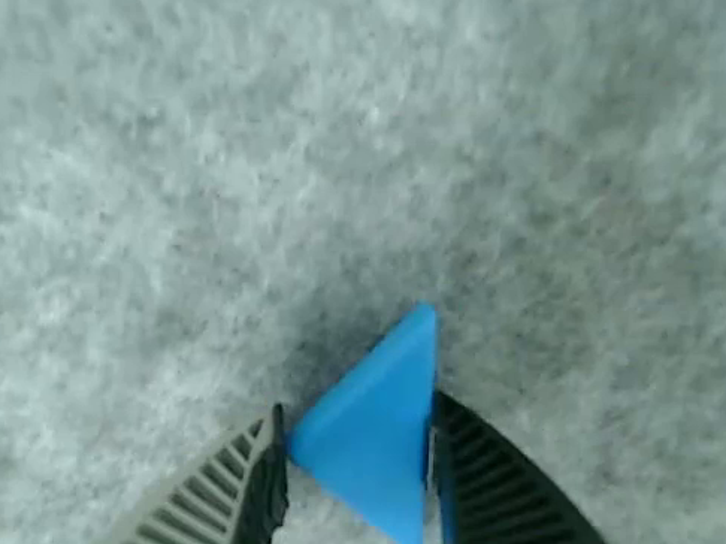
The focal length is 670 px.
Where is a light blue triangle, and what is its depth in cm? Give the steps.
Position in the image: (378, 425)
Edge pixels: (298, 421), (429, 431)
Size in the image = sqrt((429 - 298)**2 + (431 - 421)**2) = 131 px
Physical size ~ 2.3 cm
Distance from the camera = focal length * physical size / size in the image = 670 * 2.3 / 131 = 11.8 cm
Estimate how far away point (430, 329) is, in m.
0.11
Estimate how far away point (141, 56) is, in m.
0.10
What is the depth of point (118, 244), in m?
0.11
